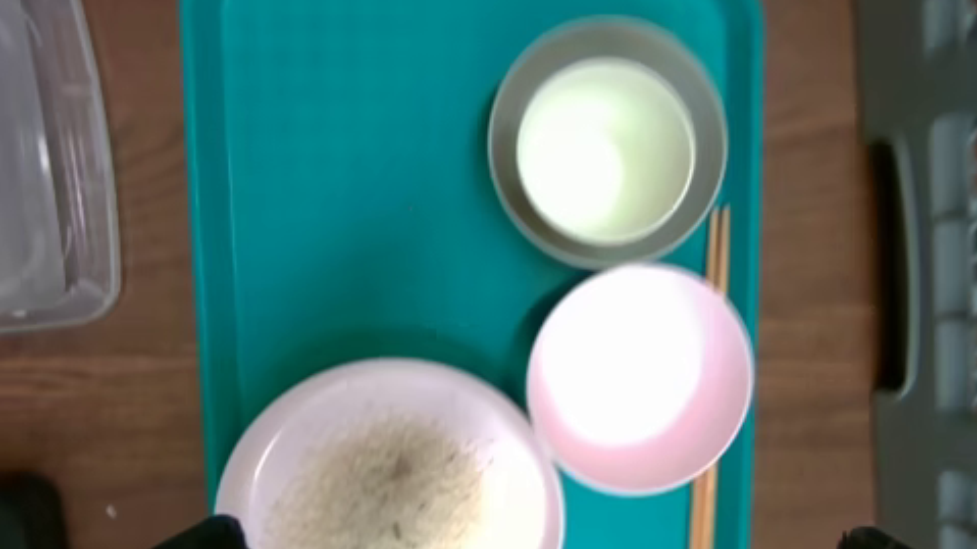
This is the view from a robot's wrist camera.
If you stood opposite the camera facing the lens, which side is the bowl at pixel (639, 384) on, left or right?
Answer: Left.
A crop window starts centred on the image; to move it farther from the bowl at pixel (639, 384), should it slide right or left?
Answer: Left.
